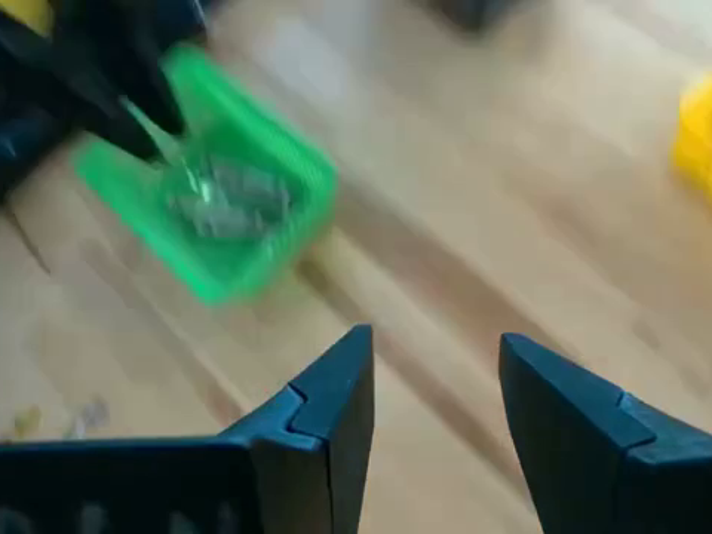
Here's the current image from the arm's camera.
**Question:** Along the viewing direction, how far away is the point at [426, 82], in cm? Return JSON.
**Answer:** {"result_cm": 36.7}

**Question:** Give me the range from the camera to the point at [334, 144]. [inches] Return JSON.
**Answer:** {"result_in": 14.6}

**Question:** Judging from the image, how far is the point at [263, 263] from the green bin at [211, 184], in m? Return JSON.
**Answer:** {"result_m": 0.110}

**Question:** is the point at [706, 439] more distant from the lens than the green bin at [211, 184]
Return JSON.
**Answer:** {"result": false}

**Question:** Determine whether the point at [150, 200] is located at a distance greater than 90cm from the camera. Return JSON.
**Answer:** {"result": false}

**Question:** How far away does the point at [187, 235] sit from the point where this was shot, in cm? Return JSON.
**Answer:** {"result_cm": 37.1}

